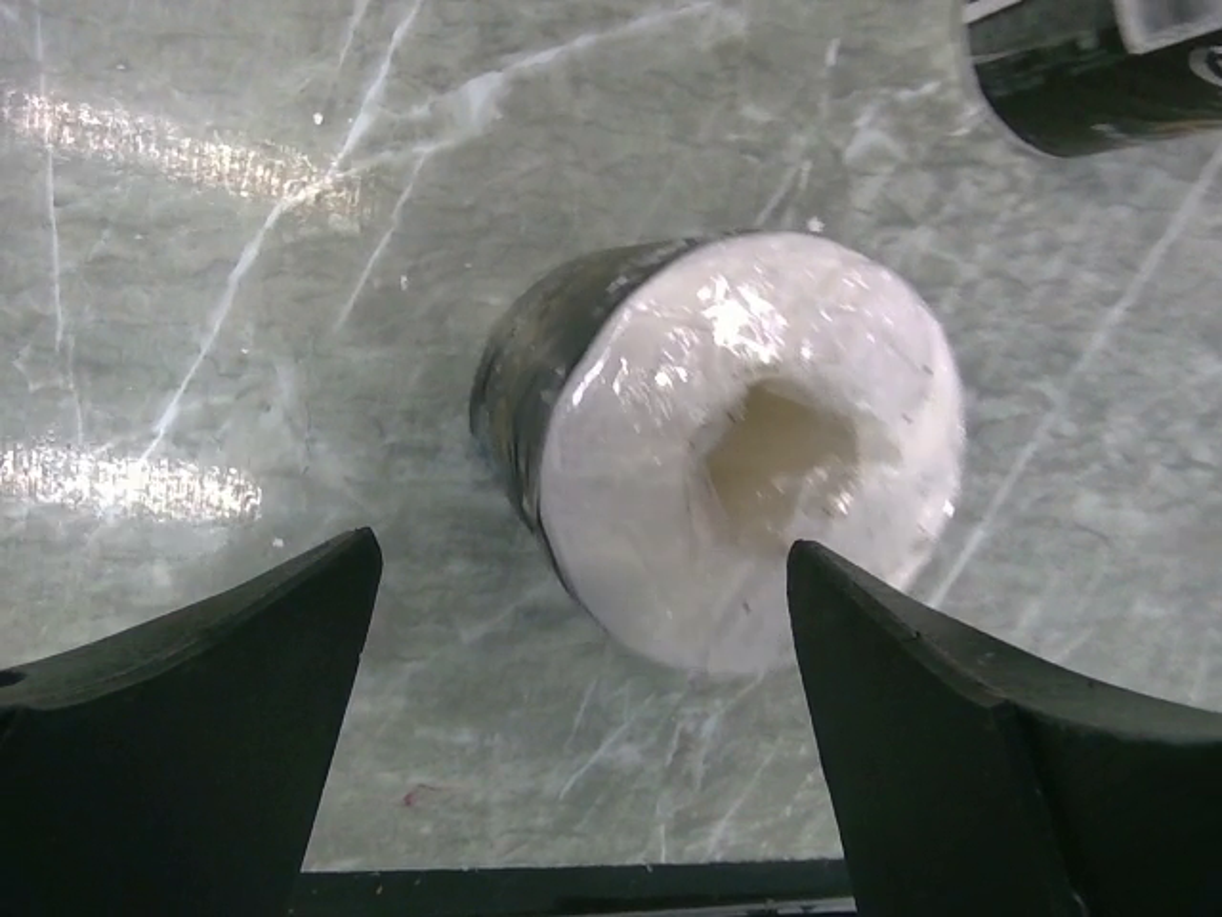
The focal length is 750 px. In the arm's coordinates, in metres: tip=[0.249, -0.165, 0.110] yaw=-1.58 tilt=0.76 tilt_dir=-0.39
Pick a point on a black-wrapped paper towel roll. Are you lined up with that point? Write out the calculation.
Black-wrapped paper towel roll: pixel (694, 405)
Spot straight below the gripper: (578, 551)
Error right in the image ≈ 0.023 m
Error up in the image ≈ 0.029 m
Image right, in the arm's axes = (cos(yaw), sin(yaw)) = (cos(-1.58), sin(-1.58)) = (-0.009, -1.000)
Image up, in the arm's axes = (-sin(yaw), cos(yaw)) = (1.000, -0.009)
Move = error right × image right + error up × image up = 0.023 × (-0.009, -1.000) + 0.029 × (1.000, -0.009) = (0.029, -0.023) m
New position = tip + move = (0.249, -0.165) + (0.029, -0.023) = (0.278, -0.188) m
Distance to move = √(0.029² + (-0.023)²) = 0.037 m
Lined up (within 0.02 m)? 0.037 ≥ 0.02, so no
